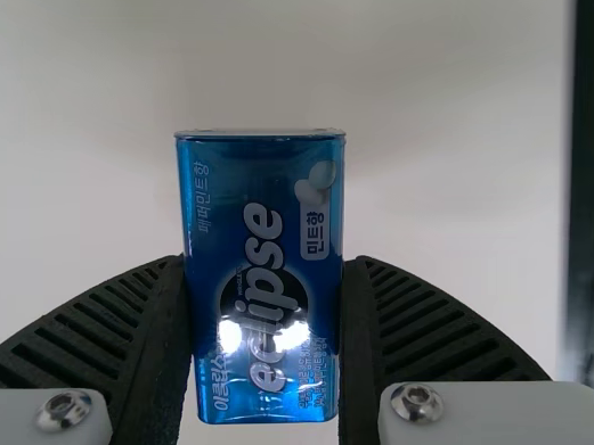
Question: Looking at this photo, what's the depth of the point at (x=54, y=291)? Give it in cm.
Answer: It's roughly 20.4 centimeters from the lens.

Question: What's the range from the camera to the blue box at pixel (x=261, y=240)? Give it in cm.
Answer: 10.1 centimeters from the camera.

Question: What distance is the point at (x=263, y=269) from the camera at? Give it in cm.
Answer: The camera is 10.3 centimeters from the point at (x=263, y=269).

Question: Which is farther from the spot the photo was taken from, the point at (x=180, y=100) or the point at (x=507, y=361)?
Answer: The farther one is the point at (x=180, y=100).

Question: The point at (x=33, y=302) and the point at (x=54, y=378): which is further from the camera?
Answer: It would be the point at (x=33, y=302).

